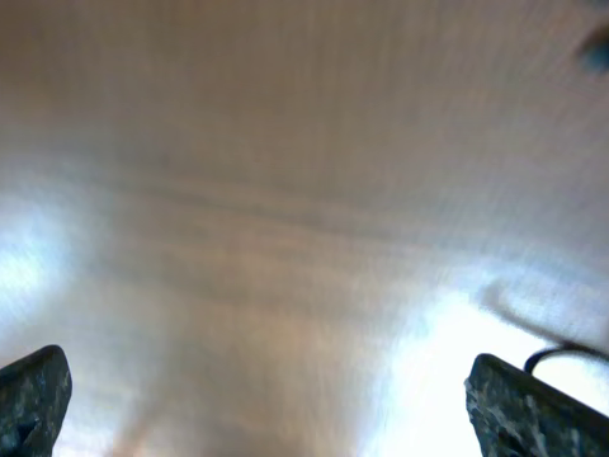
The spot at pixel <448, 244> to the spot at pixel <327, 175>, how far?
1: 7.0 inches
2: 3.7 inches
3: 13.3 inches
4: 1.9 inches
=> 2
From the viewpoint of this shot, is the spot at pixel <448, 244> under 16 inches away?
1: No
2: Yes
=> 2
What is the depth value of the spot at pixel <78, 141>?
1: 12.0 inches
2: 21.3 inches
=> 1
